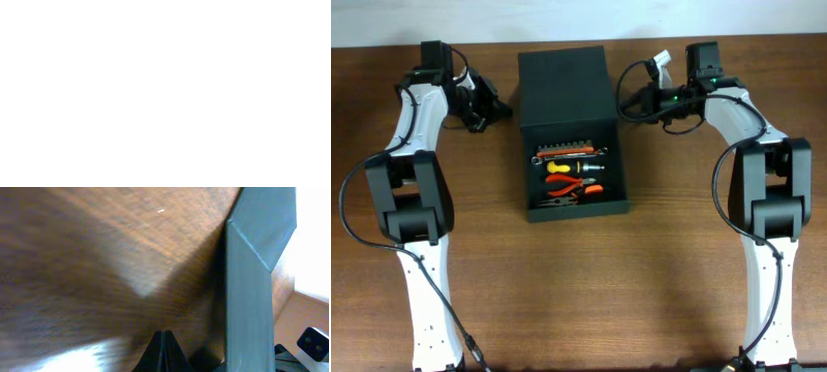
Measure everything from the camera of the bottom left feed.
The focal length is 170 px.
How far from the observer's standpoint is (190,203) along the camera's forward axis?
0.084 meters

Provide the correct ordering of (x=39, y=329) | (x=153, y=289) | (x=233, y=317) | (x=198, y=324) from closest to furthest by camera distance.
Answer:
(x=39, y=329) < (x=153, y=289) < (x=233, y=317) < (x=198, y=324)

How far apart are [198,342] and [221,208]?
122mm

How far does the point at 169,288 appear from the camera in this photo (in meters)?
0.100

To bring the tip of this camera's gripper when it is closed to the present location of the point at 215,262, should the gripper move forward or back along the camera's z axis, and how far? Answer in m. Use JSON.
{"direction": "forward", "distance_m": 0.031}

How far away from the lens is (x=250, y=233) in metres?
0.148

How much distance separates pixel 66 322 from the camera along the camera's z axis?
0.064m

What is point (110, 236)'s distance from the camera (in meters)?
0.062

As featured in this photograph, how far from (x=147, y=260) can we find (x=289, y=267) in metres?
0.445

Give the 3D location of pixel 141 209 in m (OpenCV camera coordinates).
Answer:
(-0.009, -0.028, 0.066)

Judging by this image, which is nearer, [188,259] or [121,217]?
[121,217]

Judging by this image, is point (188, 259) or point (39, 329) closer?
point (39, 329)

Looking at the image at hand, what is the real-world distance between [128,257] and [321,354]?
348 millimetres

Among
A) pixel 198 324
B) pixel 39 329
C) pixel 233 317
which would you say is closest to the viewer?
pixel 39 329

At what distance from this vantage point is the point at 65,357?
2.73 inches

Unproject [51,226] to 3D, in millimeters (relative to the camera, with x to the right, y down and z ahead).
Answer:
(-33, -16, 48)

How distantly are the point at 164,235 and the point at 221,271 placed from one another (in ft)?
0.253

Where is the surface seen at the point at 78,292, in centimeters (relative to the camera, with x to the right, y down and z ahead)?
(-3.2, 0.5, 6.2)

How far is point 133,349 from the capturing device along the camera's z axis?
99 mm

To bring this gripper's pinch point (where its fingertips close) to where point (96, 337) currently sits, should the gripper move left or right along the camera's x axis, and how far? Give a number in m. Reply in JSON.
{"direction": "left", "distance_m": 0.031}

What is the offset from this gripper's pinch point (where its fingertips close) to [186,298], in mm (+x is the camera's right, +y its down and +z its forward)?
(16, -20, 22)

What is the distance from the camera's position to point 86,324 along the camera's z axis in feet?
0.230

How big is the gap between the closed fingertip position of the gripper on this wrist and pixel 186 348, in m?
0.065

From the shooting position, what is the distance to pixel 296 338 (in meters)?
0.761

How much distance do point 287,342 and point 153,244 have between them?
0.960 metres

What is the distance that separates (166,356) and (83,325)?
1.45 inches
